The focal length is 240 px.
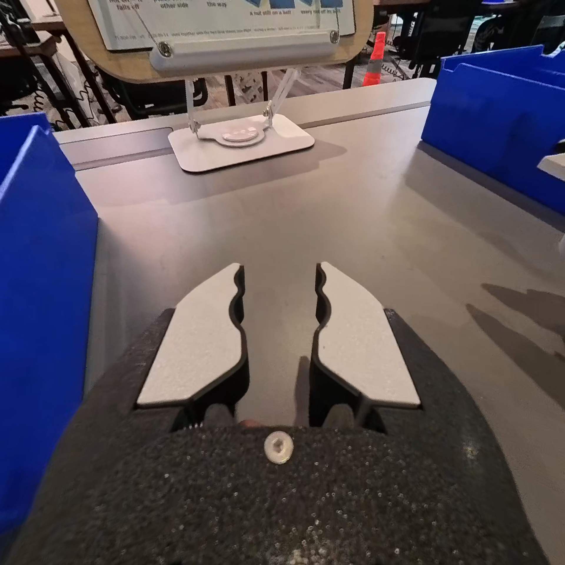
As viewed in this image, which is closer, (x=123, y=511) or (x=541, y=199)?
(x=123, y=511)

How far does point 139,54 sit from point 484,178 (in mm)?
441

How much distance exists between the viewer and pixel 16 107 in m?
1.839

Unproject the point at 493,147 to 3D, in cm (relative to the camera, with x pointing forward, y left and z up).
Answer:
(31.3, -27.9, 17.8)

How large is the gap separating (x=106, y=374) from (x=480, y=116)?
466 mm

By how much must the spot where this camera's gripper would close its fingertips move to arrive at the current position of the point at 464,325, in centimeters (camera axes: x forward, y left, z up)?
(4.9, -14.9, -4.4)

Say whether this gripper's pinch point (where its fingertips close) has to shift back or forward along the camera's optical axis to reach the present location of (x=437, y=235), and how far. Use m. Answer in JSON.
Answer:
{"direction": "forward", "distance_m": 0.116}

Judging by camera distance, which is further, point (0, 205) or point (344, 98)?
point (344, 98)

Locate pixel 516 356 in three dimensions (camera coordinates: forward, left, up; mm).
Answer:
(176, -174, -55)

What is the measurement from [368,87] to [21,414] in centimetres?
80.5

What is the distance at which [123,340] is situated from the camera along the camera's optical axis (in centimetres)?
18.9

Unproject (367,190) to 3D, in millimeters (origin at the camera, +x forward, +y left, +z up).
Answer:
(315, -113, 122)

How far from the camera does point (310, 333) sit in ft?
0.625

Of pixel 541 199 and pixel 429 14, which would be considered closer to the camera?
pixel 541 199

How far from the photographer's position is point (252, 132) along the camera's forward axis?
0.404 metres

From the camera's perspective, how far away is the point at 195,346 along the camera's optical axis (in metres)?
0.076

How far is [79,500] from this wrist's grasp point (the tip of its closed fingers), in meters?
0.117

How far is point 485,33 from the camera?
2.506m

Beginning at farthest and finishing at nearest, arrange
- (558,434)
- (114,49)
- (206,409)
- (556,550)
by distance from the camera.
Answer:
(114,49)
(558,434)
(556,550)
(206,409)

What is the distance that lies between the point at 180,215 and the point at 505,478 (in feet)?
1.038

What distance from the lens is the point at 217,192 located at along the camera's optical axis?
31.6 centimetres

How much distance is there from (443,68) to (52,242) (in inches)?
19.72

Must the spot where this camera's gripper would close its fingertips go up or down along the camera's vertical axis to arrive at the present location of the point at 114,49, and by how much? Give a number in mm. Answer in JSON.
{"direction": "up", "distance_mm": 215}

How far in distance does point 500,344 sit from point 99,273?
354 millimetres

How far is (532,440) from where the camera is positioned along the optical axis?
0.145m

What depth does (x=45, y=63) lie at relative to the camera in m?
1.585

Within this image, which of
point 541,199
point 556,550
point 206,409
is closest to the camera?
point 206,409
